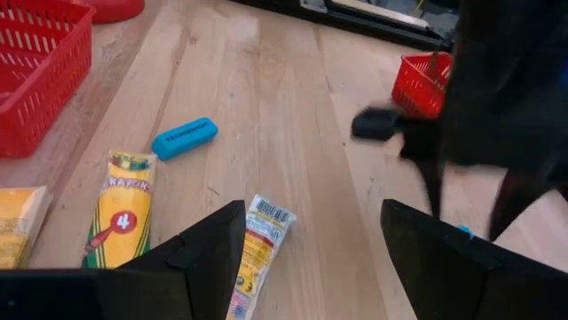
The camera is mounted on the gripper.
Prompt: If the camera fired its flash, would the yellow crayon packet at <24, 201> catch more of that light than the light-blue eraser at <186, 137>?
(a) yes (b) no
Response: a

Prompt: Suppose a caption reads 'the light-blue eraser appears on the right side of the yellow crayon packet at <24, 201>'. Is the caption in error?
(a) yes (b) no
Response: b

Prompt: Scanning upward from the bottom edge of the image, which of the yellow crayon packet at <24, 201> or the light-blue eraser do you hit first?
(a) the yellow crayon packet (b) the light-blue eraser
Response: a

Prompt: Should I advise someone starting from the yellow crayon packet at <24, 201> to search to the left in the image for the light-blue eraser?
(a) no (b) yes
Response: a

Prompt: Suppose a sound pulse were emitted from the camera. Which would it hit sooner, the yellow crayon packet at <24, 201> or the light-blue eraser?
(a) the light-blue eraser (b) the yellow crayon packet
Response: b

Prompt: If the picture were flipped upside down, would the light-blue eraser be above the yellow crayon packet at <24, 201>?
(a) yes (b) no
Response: b

